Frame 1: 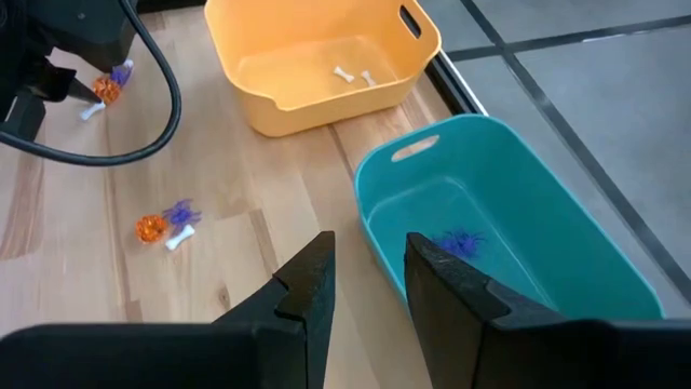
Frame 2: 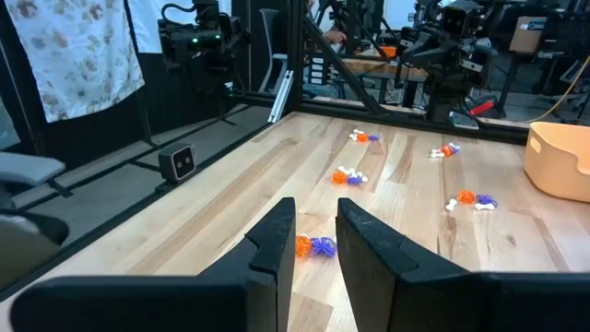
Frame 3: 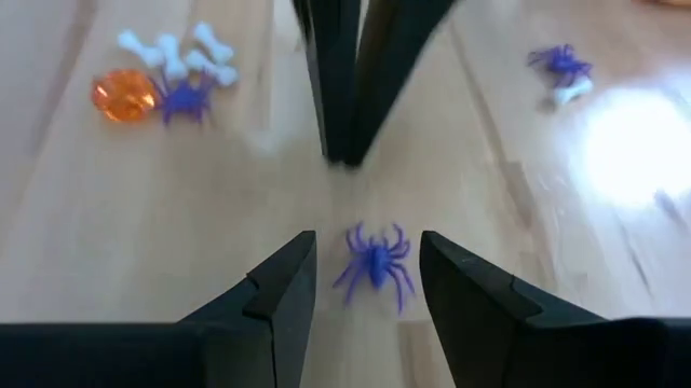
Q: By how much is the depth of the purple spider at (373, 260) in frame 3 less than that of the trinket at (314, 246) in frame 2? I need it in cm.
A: 20.9 cm
